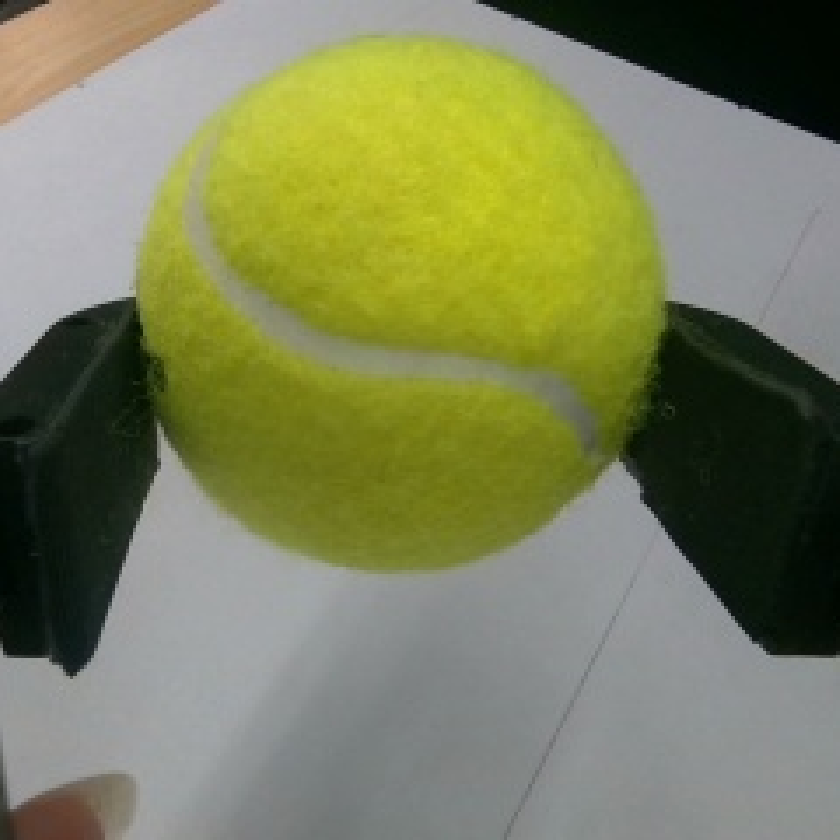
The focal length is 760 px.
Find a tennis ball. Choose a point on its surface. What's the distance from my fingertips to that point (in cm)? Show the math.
Where the fingertips would meet: pixel (375, 386), depth ≈ 10.8 cm
Tennis ball: pixel (400, 264), depth ≈ 6.4 cm
Ahead = object depth − fingertip depth = 6.4 − 10.8 = -4.4 cm
Right of the fingertips ≈ 0.0 cm
Down from the fingertips ≈ -0.9 cm
Total distance = √(ahead² + right² + down²) = √((-4.4)² + 0.0² + (-0.9)²) = 4.5 cm
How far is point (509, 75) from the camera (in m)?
0.073
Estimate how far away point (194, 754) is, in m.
0.178
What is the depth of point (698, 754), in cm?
18.8
